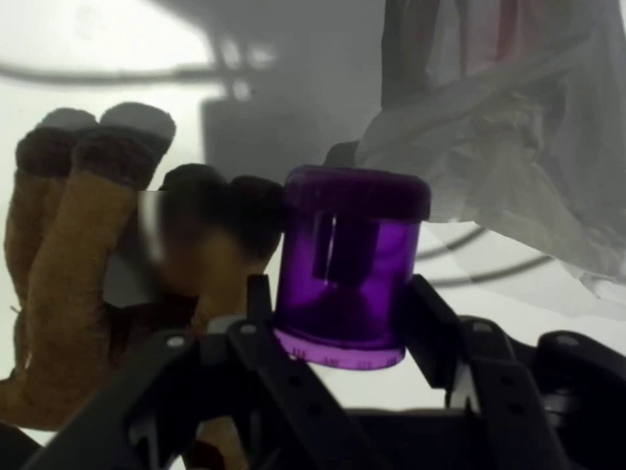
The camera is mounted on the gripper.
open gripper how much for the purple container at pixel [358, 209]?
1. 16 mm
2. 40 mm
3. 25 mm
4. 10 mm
2
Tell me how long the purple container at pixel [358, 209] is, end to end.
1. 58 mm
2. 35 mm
1
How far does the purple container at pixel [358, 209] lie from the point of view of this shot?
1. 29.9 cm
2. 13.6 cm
2
